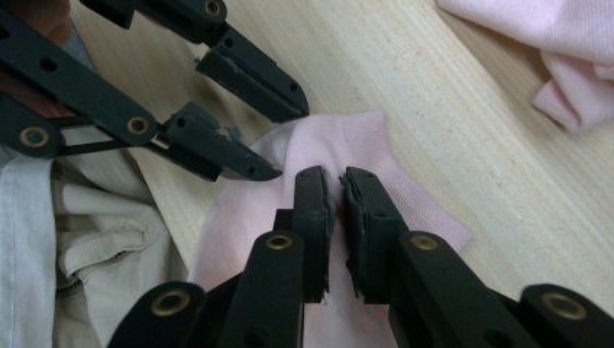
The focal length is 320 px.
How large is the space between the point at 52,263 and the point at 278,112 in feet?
0.487

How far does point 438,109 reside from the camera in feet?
0.420

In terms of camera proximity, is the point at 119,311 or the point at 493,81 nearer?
the point at 493,81

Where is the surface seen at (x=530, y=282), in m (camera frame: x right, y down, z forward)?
(0.080, 0.039, 0.112)

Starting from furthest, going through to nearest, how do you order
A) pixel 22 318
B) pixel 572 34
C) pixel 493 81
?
1. pixel 22 318
2. pixel 493 81
3. pixel 572 34

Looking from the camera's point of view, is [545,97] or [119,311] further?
[119,311]

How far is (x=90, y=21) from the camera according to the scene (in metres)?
0.160

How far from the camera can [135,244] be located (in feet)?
0.570

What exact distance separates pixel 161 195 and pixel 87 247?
0.248 ft

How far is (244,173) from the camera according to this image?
4.15 inches

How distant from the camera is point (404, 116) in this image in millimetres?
129

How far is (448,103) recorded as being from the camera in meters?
0.128

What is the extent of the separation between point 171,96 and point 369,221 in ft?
0.383

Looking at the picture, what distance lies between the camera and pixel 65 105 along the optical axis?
8.2 cm

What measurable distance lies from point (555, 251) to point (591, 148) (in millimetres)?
42

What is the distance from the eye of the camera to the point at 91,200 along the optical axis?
0.180m

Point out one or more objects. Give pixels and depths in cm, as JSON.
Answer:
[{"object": "bunched sock", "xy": [565, 44], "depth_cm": 10.4}]

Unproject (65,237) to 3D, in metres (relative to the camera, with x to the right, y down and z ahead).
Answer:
(-0.137, 0.036, 0.178)
